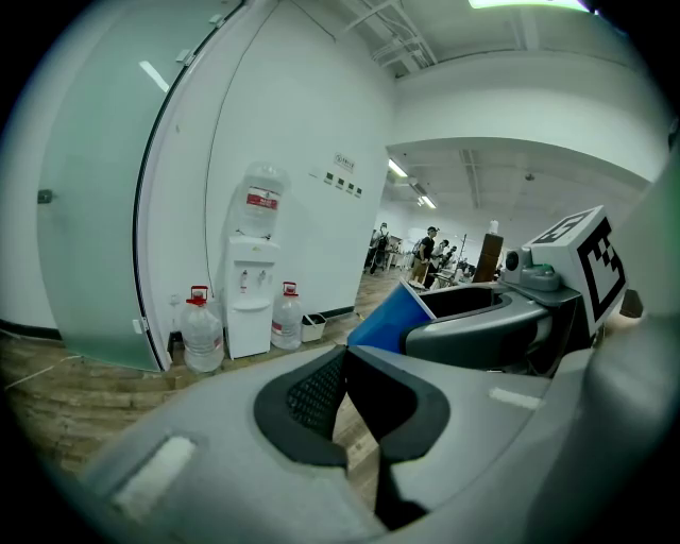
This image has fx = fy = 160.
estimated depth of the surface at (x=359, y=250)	73.3 inches.
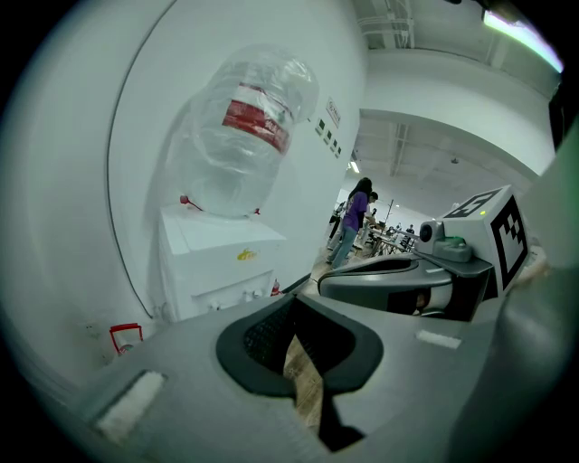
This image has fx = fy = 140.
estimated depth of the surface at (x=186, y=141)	7.5 inches.
